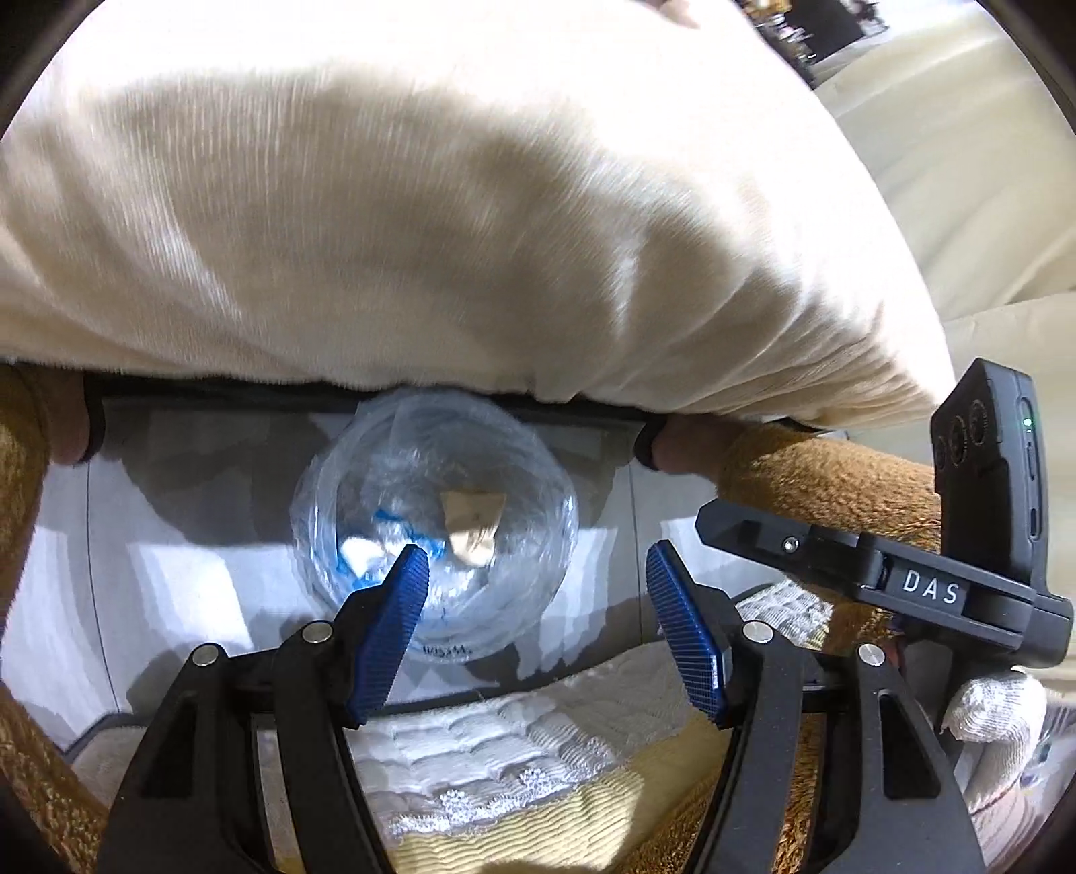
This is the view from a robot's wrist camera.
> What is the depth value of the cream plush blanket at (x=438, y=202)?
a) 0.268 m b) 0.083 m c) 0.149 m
b)
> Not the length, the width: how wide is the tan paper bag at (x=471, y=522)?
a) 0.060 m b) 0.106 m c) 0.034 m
a)
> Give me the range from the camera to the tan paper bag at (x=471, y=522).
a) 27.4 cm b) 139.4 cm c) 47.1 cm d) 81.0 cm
c)
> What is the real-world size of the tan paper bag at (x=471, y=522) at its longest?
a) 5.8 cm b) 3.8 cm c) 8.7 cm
c)
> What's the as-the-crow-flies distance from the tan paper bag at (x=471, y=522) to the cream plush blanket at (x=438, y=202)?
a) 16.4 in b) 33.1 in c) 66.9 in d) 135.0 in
a)
